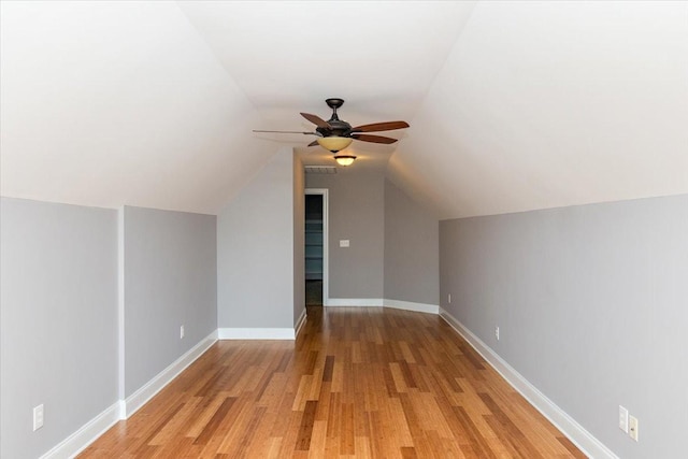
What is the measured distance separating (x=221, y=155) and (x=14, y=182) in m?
2.16

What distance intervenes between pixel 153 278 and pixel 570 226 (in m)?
3.19

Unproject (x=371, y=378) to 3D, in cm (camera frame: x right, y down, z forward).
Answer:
(25, 134, 425)

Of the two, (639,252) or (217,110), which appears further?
(217,110)

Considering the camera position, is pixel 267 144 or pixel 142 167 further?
pixel 267 144

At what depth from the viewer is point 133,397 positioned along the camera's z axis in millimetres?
3514

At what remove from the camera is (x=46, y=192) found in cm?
251

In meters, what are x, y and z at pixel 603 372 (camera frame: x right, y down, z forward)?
(1.46, 0.80, 2.67)

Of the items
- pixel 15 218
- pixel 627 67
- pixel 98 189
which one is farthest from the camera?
pixel 98 189

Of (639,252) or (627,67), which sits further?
(639,252)

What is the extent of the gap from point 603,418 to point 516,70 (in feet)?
6.42

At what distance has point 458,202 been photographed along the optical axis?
550 centimetres

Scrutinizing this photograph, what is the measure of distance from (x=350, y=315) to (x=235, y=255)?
242cm

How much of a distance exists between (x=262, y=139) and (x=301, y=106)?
1.08 m

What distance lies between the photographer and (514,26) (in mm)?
2053

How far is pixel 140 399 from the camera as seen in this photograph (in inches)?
142

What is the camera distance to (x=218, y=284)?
5.77m

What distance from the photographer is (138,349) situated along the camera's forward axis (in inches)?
143

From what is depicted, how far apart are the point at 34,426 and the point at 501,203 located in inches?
145

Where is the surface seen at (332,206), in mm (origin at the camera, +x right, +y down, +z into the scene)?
(-198, -395, 8312)

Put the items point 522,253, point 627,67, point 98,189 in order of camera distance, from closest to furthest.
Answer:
point 627,67, point 98,189, point 522,253

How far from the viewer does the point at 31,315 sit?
247 cm

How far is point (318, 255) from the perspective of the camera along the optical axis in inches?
483
